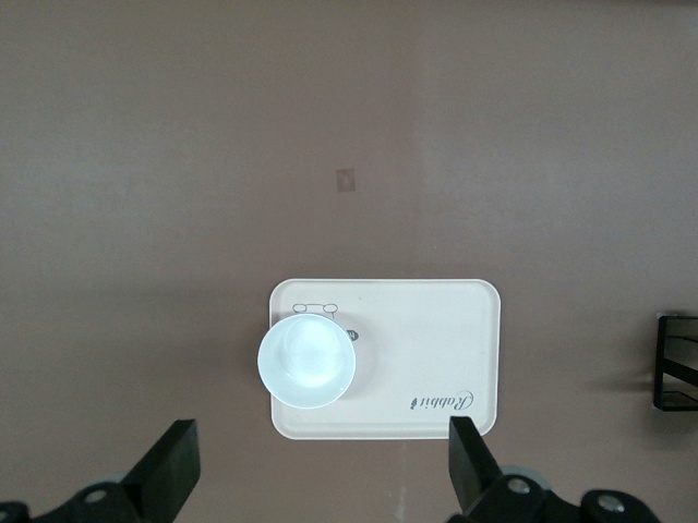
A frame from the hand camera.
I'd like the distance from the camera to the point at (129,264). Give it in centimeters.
56.0
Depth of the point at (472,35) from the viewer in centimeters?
53.9
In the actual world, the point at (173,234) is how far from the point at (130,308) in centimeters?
11.7
